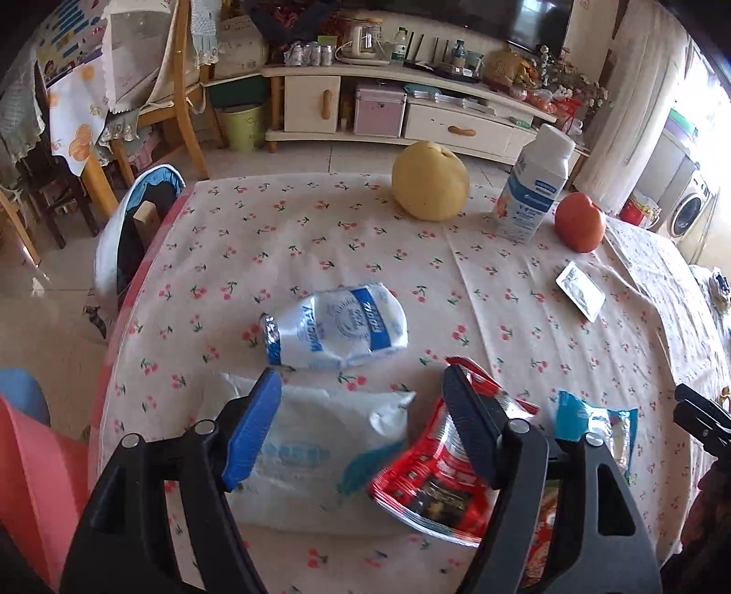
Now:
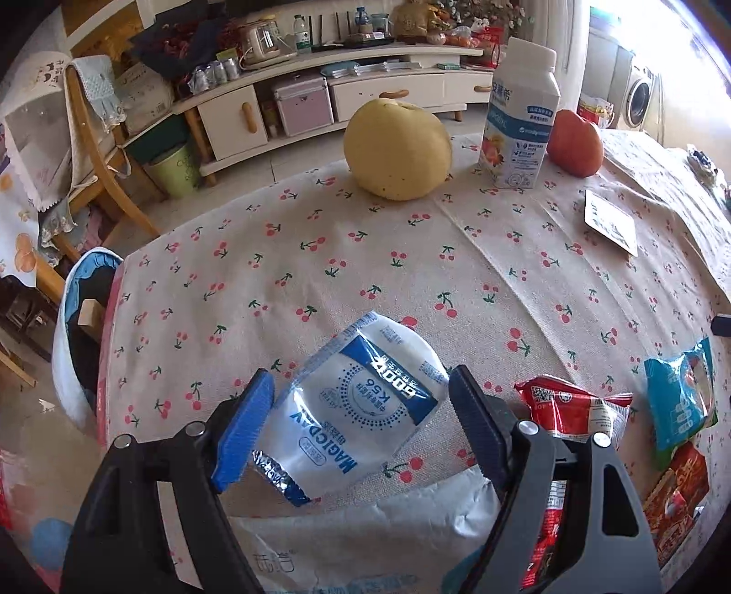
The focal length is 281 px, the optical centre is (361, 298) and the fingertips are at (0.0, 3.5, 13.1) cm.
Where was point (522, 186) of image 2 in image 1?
[517, 239]
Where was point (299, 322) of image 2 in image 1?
[319, 269]
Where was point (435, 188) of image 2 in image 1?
[447, 218]
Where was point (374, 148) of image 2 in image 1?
[413, 177]
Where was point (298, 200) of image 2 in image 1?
[347, 192]
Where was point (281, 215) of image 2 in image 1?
[332, 198]
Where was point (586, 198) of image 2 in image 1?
[567, 265]
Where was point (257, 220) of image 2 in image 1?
[313, 195]
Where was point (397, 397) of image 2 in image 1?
[368, 327]
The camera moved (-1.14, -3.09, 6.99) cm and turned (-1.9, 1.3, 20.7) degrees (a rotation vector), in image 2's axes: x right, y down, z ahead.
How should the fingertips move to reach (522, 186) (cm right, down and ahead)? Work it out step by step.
Same point in image 1: (517, 239)
Lens distortion: too large to triangulate
Estimated depth ≈ 20.7 cm
Right of the camera ≈ 14.5 cm
Down from the camera ≈ -10.1 cm
Offset = (right, down, depth) − fingertips = (14.5, -10.1, 20.7) − (0.0, 3.5, 13.1) = (14.5, -13.6, 7.6) cm
If I closed now, would that point be between the fingertips? no
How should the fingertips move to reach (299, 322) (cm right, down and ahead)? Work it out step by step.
Same point in image 1: (319, 269)
Lens distortion: small
Without the rotation = (319, 269) rotated by (1.9, -1.3, -20.7) degrees = (303, 278)
Parallax in y = 278 − 322 = -44 px
Pixels from centre = 278 − 298 = -20 px
Depth = (focal length × move down − pixels from centre × move ahead) ÷ parallax = (281 × (-3.09) − (-20) × 6.99) ÷ (-44) = (-868.29 − (-139.8)) ÷ (-44) = -728.49 ÷ (-44) = 16.6 cm
Right of the camera = (x − centre x) × depth ÷ focal length = (299 − 361) × 16.6 ÷ 281 = -3.7 cm
Down from the camera = (y − centre y) × depth ÷ focal length = (322 − 298) × 16.6 ÷ 281 = 1.4 cm
Offset = (right, down, depth) − fingertips = (-3.7, 1.4, 16.6) − (0.0, 3.5, 13.1) = (-3.7, -2.1, 3.5) cm
If I closed now, would that point be between the fingertips? no
